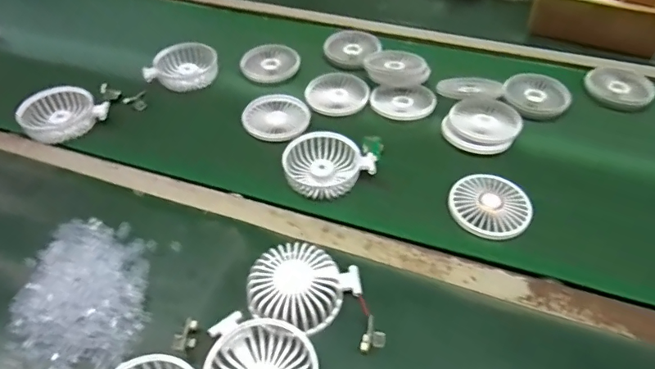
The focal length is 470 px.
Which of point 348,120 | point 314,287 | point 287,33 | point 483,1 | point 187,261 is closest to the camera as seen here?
point 314,287

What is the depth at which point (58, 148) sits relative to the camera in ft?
2.015

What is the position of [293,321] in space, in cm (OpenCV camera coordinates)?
(-3.0, 12.0, 41.3)

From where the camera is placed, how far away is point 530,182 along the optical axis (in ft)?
1.899

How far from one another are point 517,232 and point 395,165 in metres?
0.160

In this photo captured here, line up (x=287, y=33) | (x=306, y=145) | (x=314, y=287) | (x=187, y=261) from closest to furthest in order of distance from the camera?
1. (x=314, y=287)
2. (x=187, y=261)
3. (x=306, y=145)
4. (x=287, y=33)

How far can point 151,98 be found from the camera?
67.1 cm

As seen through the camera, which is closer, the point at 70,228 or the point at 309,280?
the point at 309,280

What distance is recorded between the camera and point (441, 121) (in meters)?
0.629

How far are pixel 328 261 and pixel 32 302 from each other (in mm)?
281

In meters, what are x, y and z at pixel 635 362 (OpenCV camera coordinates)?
(0.274, 0.158, 0.418)

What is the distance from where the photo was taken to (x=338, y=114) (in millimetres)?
648

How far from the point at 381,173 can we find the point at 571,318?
9.81 inches

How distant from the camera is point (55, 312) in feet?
1.420

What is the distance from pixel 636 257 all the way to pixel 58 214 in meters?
0.643

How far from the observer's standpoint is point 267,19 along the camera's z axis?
2.751 feet

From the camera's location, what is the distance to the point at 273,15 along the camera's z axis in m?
0.857

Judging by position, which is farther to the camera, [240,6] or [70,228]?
[240,6]

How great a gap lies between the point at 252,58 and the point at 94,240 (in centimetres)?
37.1

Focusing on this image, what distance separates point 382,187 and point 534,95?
29.0 centimetres

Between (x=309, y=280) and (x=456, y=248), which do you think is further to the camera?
(x=456, y=248)

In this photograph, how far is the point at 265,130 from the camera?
62.1 centimetres

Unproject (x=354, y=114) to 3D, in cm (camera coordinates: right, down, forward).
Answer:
(3.8, -9.7, 64.7)
